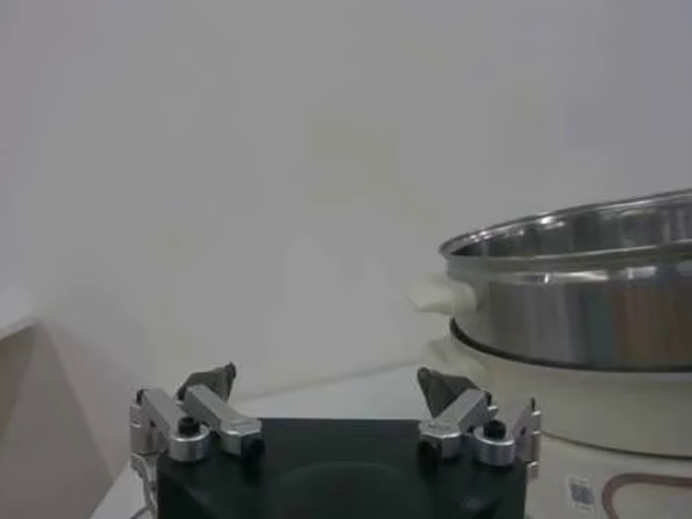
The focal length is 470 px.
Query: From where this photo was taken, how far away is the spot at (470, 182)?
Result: From the viewpoint of this photo, the spot at (470, 182) is 72.8 cm away.
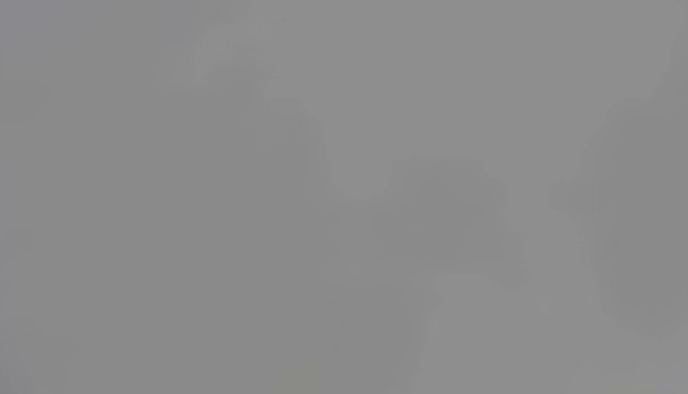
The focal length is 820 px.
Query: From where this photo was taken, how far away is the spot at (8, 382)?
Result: From the viewpoint of this photo, the spot at (8, 382) is 85.5 cm away.
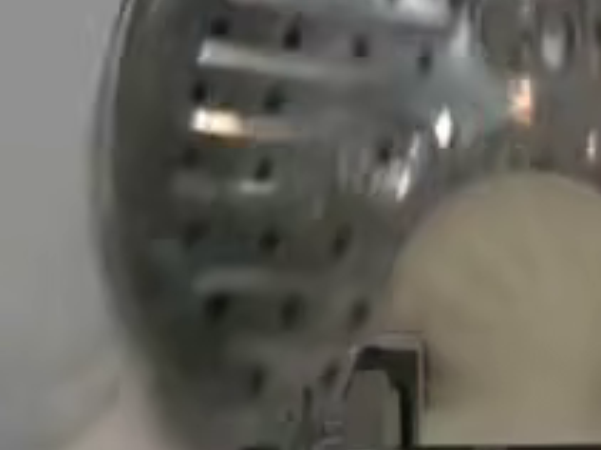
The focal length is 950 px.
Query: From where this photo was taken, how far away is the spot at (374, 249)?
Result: From the viewpoint of this photo, the spot at (374, 249) is 33.6 cm away.
